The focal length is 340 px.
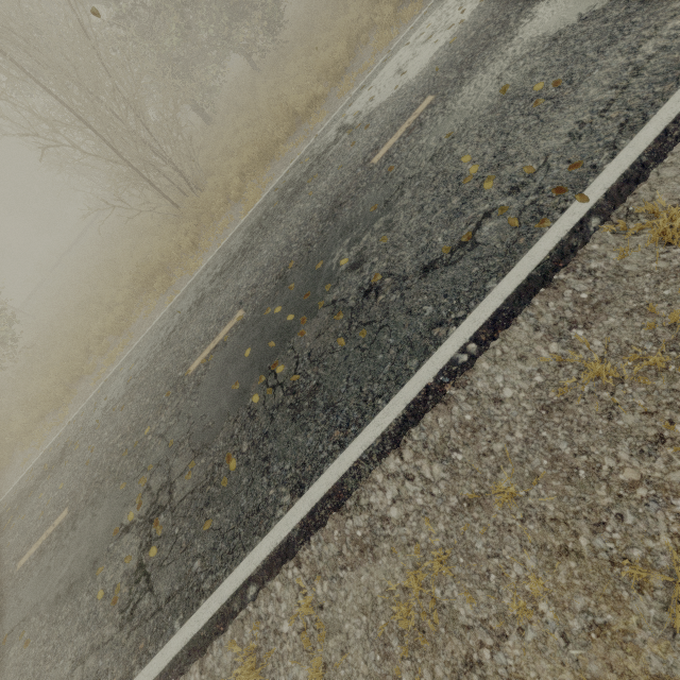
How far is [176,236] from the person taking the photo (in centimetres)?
1168

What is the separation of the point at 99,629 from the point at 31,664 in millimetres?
1602

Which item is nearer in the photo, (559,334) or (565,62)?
(559,334)

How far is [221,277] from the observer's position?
755 cm

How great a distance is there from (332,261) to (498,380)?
3.07 m

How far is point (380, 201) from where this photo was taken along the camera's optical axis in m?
5.24

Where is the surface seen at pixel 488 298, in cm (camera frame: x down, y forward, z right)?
(-42, 344, 150)

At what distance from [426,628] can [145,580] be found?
3672mm

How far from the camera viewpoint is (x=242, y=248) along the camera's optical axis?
770cm

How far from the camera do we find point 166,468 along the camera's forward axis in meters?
5.15

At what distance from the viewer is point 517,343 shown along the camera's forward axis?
3170 millimetres

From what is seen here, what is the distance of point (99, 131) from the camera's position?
1069 cm

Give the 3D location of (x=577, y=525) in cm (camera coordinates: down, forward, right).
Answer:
(128, 235, 164)

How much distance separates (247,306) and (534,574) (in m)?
5.30

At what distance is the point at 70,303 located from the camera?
17047 millimetres

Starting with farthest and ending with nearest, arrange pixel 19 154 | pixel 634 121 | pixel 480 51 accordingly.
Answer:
pixel 19 154 > pixel 480 51 > pixel 634 121

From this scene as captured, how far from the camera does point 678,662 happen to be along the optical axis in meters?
1.85

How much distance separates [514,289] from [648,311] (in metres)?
1.01

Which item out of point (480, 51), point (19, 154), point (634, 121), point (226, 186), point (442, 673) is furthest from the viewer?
point (19, 154)

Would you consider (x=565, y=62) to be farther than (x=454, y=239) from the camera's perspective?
Yes

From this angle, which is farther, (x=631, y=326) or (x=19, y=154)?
(x=19, y=154)

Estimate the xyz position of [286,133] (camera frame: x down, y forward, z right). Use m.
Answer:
(-6.38, 10.49, -1.66)

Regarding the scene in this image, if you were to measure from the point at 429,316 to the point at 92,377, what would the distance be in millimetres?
10843
